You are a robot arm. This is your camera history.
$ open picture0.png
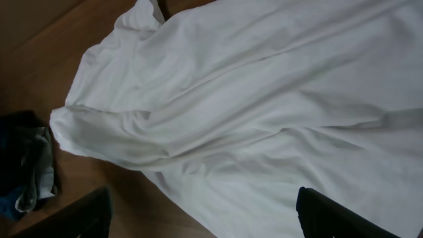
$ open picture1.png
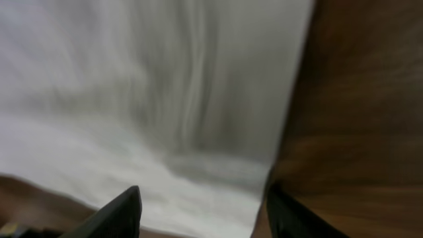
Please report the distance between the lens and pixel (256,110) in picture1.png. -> It's about 69 mm away.
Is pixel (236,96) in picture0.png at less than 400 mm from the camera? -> yes
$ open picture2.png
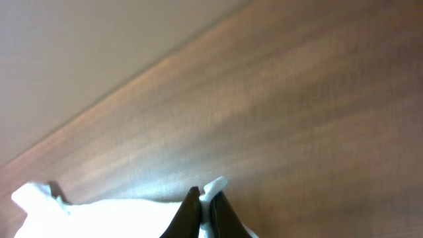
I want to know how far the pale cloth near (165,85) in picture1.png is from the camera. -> It's roughly 77 mm from the lens.
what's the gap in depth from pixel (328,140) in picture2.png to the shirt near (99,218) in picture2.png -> Approximately 142 mm.
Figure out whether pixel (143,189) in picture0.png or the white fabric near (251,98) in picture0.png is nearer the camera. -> Looks like the white fabric near (251,98) in picture0.png.
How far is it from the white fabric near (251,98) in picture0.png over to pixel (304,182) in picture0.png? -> I get 125 mm.
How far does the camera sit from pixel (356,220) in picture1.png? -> About 92 mm from the camera.
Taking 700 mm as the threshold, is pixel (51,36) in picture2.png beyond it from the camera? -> no
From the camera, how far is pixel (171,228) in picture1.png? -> Depth: 185 mm.
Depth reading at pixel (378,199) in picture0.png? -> Pixel (378,199) in picture0.png sits about 230 mm away.
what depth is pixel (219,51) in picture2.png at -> Looks like 367 mm.
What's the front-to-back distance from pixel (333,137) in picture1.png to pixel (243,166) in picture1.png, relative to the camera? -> by 27 mm
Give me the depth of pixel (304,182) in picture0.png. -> I'd say 266 mm.
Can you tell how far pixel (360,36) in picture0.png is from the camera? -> About 226 mm.
